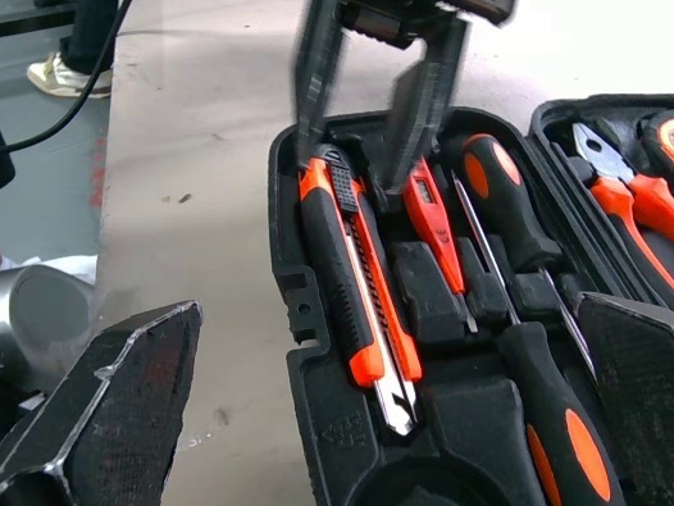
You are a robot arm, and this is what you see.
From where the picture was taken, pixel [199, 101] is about 32.3 cm away.
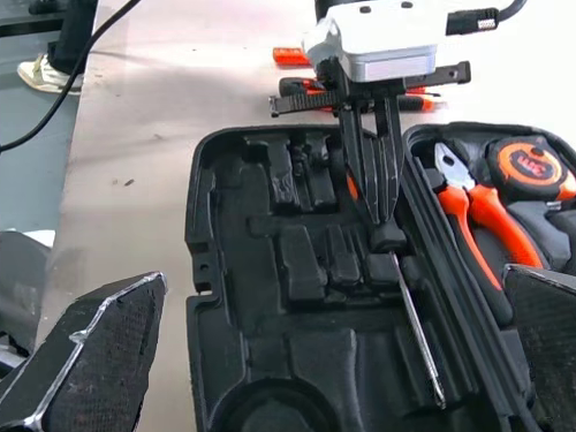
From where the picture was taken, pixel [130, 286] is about 8.5 cm away.
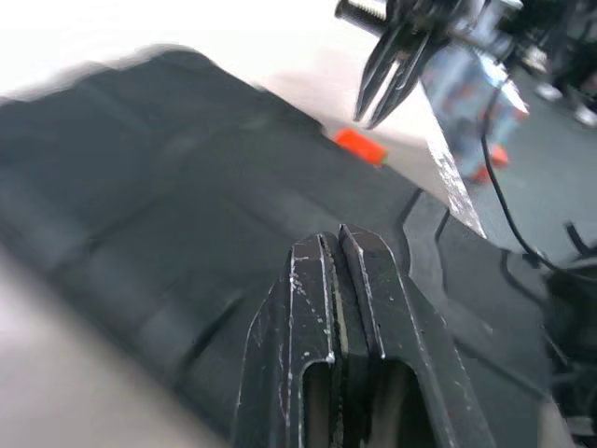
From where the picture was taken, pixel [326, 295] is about 6.4 cm away.
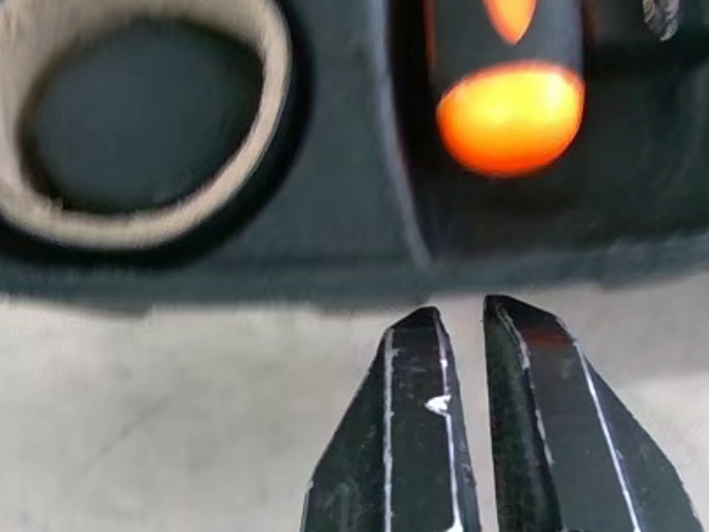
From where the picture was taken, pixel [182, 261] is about 11.4 cm away.
